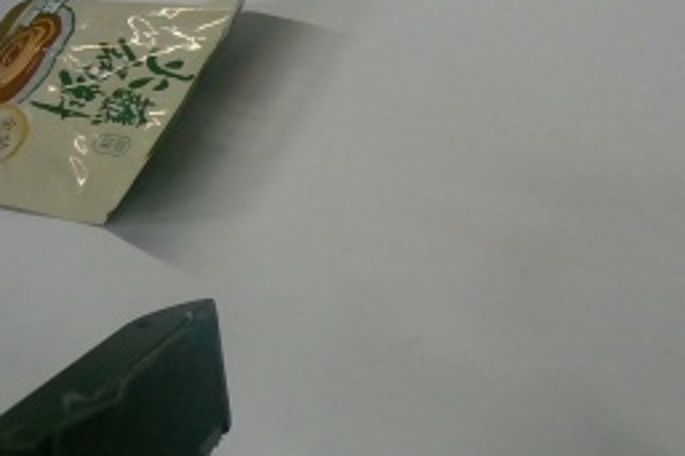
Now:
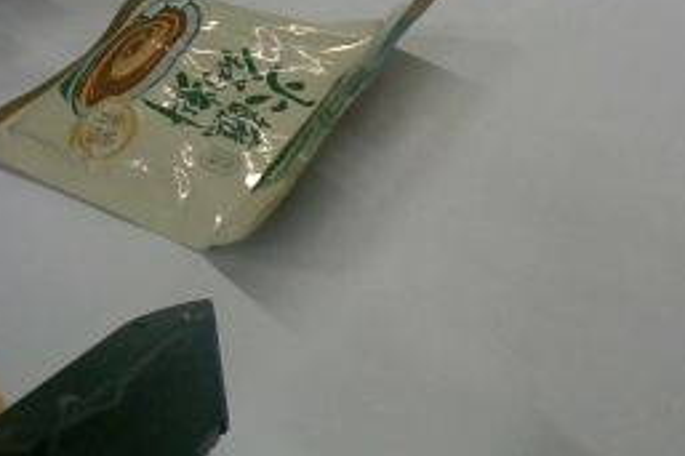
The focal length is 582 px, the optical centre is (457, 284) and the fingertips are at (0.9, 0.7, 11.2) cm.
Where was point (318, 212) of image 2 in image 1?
[204, 168]
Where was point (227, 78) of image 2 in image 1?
[109, 69]
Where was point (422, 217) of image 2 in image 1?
[301, 156]
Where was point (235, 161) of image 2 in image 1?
[126, 141]
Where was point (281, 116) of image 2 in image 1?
[163, 93]
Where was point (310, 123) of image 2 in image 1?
[190, 94]
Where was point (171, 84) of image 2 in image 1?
[55, 82]
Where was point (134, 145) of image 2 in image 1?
[28, 144]
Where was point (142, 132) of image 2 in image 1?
[34, 131]
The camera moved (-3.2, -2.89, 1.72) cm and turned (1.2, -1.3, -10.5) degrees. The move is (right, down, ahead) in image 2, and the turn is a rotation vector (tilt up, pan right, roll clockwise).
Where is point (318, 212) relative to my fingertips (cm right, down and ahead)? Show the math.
In image 1: (204, 168)
Lens distortion: small
Corrected for the turn = (204, 168) rotated by (-1.2, 1.3, 10.5) degrees = (244, 139)
Disparity in x = 244 - 318 = -74 px
Pixels from centre = 244 - 457 = -213 px
Depth = (focal length * move right - pixels from centre * move ahead) / disparity = (582 * (-3.2) - (-213) * 1.72) / (-74) = (-1862.4 - (-366.36)) / (-74) = -1496.04 / (-74) = 20.2 cm
Right of the camera = (x - centre x) * depth / focal length = (318 - 457) * 20.2 / 582 = -4.8 cm
Down from the camera = (y - centre y) * depth / focal length = (212 - 284) * 20.2 / 582 = -2.5 cm
From the fingertips = (right, down, depth) - fingertips = (-4.8, -2.5, 20.2) - (0.9, 0.7, 11.2) = (-5.7, -3.2, 9.0) cm
Between the fingers? no
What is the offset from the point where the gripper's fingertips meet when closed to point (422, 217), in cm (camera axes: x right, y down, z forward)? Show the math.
In image 1: (301, 156)
Lens distortion: small
Corrected for the turn = (301, 156) rotated by (-1.2, 1.3, 10.5) degrees = (340, 145)
Disparity in x = 340 - 422 = -82 px
Pixels from centre = 340 - 457 = -117 px
Depth = (focal length * move right - pixels from centre * move ahead) / disparity = (582 * (-3.2) - (-117) * 1.72) / (-82) = (-1862.4 - (-201.24)) / (-82) = -1661.16 / (-82) = 20.3 cm
Right of the camera = (x - centre x) * depth / focal length = (422 - 457) * 20.3 / 582 = -1.2 cm
Down from the camera = (y - centre y) * depth / focal length = (217 - 284) * 20.3 / 582 = -2.3 cm
From the fingertips = (right, down, depth) - fingertips = (-1.2, -2.3, 20.3) - (0.9, 0.7, 11.2) = (-2.1, -3.0, 9.1) cm
Between the fingers? no
